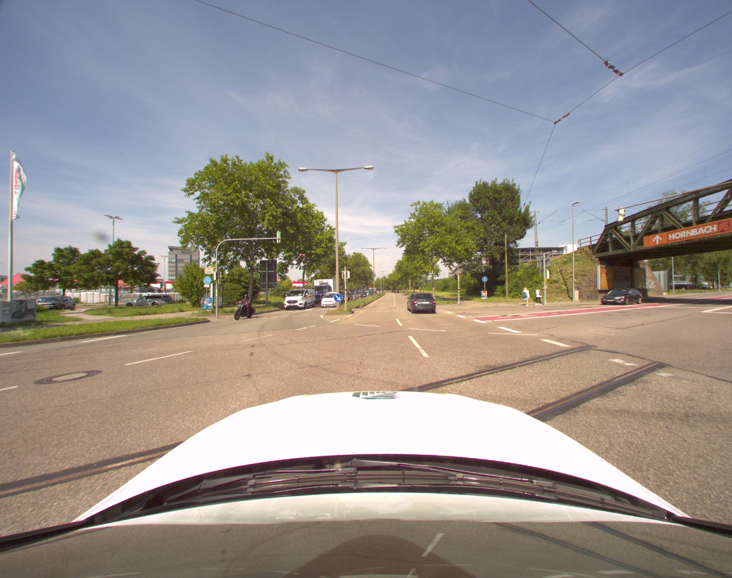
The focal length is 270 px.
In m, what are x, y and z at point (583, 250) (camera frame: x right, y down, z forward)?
(26.31, -4.48, 33.93)

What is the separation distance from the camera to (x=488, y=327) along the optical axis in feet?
36.4

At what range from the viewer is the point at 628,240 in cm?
2881

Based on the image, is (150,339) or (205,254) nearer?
(150,339)

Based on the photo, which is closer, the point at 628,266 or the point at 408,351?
the point at 408,351

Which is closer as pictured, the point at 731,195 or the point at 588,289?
the point at 731,195

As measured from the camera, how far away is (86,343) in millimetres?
9480

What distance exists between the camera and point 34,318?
48.6ft

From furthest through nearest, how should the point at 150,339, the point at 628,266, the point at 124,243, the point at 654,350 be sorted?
1. the point at 628,266
2. the point at 124,243
3. the point at 150,339
4. the point at 654,350

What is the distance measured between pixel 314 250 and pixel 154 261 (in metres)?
17.8

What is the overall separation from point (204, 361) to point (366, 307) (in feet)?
64.8

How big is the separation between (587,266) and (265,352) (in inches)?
1464

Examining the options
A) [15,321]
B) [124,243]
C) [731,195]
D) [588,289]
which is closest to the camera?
[15,321]

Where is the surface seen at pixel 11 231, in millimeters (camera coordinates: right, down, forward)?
(-26170, -4032, 19946)

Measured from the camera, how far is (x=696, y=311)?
51.0ft

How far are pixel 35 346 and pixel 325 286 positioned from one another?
1115 inches

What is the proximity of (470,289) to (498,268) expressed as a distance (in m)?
17.2

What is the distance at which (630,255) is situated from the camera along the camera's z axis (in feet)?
109

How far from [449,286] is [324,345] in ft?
240

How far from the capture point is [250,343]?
8557mm

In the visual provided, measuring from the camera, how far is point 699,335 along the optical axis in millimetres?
8368

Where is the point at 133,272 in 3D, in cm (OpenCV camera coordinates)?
(-2433, -149, 2806)

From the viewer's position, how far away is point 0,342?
29.3 ft
